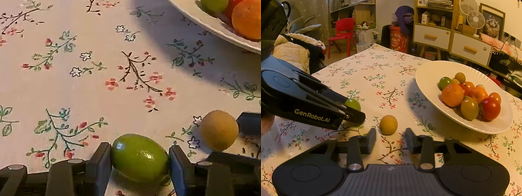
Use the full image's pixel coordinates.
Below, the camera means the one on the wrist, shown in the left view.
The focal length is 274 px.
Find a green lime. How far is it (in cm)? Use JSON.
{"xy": [140, 159], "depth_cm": 14.3}
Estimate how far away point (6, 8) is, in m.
0.259
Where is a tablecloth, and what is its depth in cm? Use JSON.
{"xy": [20, 42], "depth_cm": 22.6}
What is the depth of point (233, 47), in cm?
24.6
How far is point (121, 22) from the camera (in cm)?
25.3
